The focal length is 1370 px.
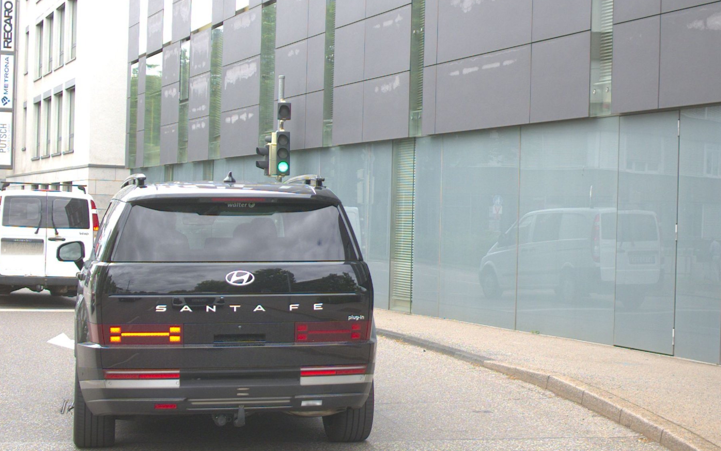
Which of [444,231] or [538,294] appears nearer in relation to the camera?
[538,294]

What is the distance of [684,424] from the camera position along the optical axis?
9.39 metres

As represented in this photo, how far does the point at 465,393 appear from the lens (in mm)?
11799

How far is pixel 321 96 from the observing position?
2646cm

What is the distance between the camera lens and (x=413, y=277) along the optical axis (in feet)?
74.4

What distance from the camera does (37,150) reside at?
62332 mm

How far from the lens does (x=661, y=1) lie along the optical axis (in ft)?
51.4

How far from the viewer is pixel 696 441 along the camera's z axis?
340 inches

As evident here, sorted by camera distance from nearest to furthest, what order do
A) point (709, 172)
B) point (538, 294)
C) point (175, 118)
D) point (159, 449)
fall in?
1. point (159, 449)
2. point (709, 172)
3. point (538, 294)
4. point (175, 118)

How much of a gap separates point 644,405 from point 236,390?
3841 mm

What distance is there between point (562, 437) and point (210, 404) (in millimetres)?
2957

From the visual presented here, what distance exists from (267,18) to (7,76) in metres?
47.8

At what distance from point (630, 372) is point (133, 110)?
1443 inches

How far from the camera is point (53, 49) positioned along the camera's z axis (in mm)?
60214

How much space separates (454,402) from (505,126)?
852cm

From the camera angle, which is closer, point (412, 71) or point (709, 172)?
point (709, 172)

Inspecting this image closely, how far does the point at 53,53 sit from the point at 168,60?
66.4ft

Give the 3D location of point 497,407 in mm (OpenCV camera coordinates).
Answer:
(1099, 1448, 11003)

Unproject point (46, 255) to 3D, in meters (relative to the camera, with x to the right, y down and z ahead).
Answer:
(-4.93, 0.46, 21.55)

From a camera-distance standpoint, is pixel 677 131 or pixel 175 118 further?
pixel 175 118

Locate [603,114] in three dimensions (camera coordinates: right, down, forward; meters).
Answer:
(3.00, -1.36, 16.95)

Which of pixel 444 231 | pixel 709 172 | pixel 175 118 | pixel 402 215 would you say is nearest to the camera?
pixel 709 172

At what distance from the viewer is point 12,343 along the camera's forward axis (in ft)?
51.6
